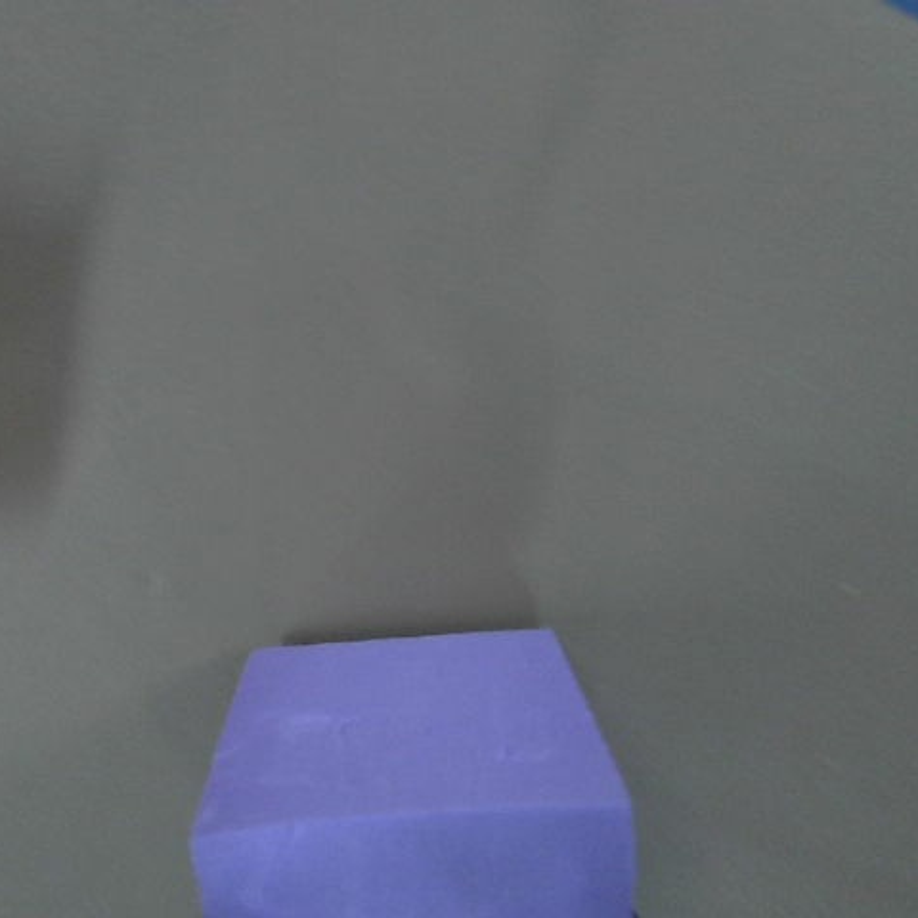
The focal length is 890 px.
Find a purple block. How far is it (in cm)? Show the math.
Pixel: (404, 775)
Opposite edges: (211, 774), (616, 774)
Size in the image = 616 - 211 = 405 px
Real size ~ 5.7 cm
Depth = focal length * real size / size in the image = 890 * 5.7 / 405 = 12.5 cm
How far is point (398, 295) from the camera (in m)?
0.172
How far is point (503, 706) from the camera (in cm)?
14.0
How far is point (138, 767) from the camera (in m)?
0.197
